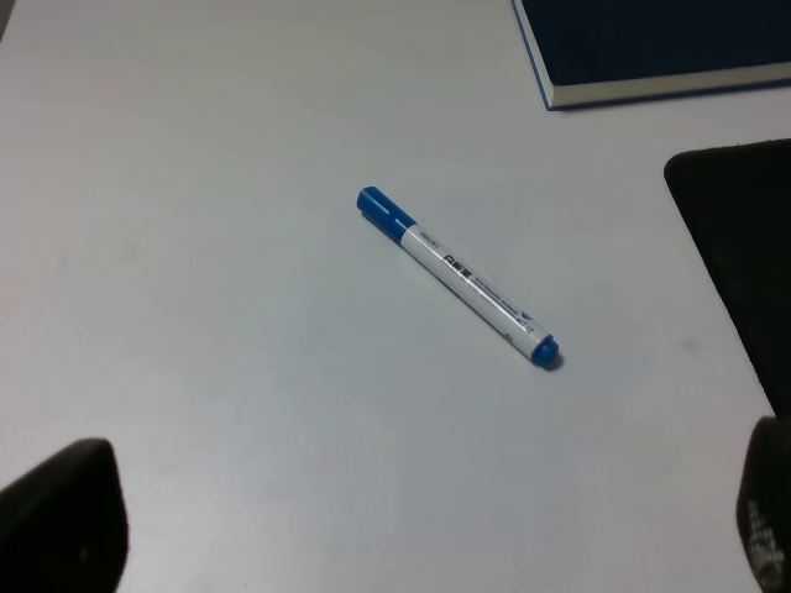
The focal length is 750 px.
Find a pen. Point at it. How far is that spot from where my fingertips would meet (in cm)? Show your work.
Where the fingertips would meet: at (423, 483), depth: about 12.4 cm
Pen: at (460, 278), depth: about 38.3 cm
Forward = object depth - fingertip depth = 38.3 - 12.4 = 25.9 cm
Right of the fingertips: about 2.6 cm
Down from the fingertips: about -4.2 cm
Distance = sqrt(forward^2 + right^2 + down^2) = sqrt(25.9^2 + 2.6^2 + (-4.2)^2) = 26.4 cm
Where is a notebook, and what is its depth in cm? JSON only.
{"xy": [655, 51], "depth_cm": 47.9}
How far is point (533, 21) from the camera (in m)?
0.489
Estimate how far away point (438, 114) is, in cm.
46.3
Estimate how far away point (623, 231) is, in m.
0.419
